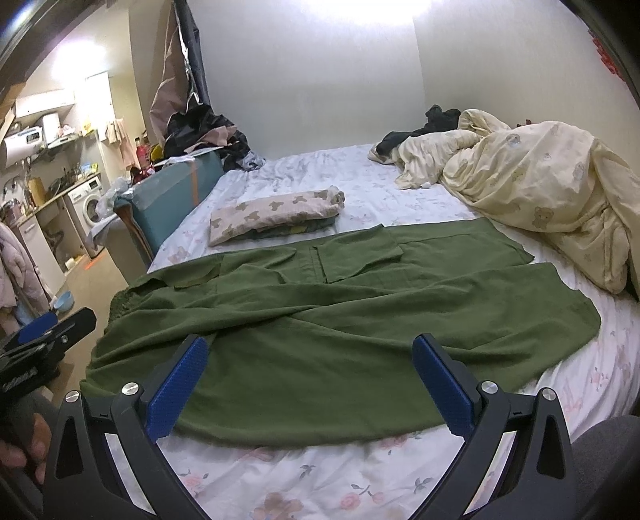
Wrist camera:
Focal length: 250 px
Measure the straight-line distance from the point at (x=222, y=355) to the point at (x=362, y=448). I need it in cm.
Estimated: 22.5 centimetres.
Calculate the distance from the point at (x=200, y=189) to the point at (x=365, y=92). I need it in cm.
approx 129.8 centimetres
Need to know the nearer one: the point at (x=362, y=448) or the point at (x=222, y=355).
The point at (x=362, y=448) is nearer.
